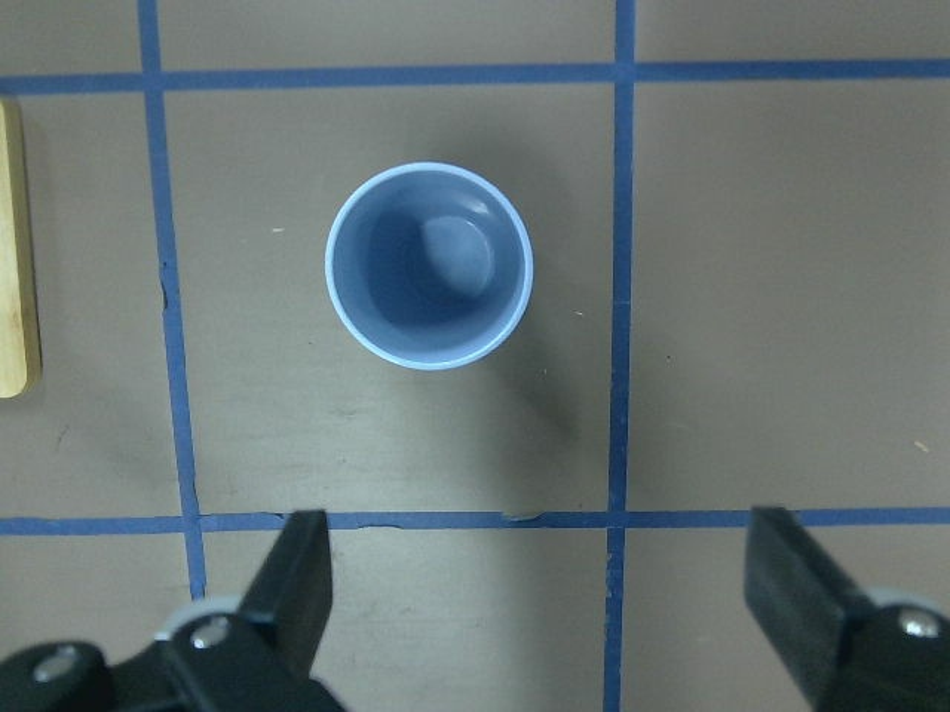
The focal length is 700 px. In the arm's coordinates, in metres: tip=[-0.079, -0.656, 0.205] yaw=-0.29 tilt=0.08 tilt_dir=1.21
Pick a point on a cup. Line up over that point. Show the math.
Cup: pixel (431, 266)
Going straight down, the gripper lands at: (515, 375)
Offset right in the image ≈ -0.043 m
Offset up in the image ≈ 0.058 m
Image right, in the arm's axes = (cos(yaw), sin(yaw)) = (cos(-0.29), sin(-0.29)) = (0.958, -0.286)
Image up, in the arm's axes = (-sin(yaw), cos(yaw)) = (0.286, 0.958)
Move = offset right * image right + offset up * image up = -0.043 * (0.958, -0.286) + 0.058 * (0.286, 0.958) = (-0.025, 0.068) m
Target = tip + move = (-0.079, -0.656) + (-0.025, 0.068) = (-0.104, -0.588) m
Distance to move = sqrt((-0.025)^2 + 0.068^2) = 0.072 m
Lined up before moving (within 0.02 m)? 0.072 >= 0.02, so no
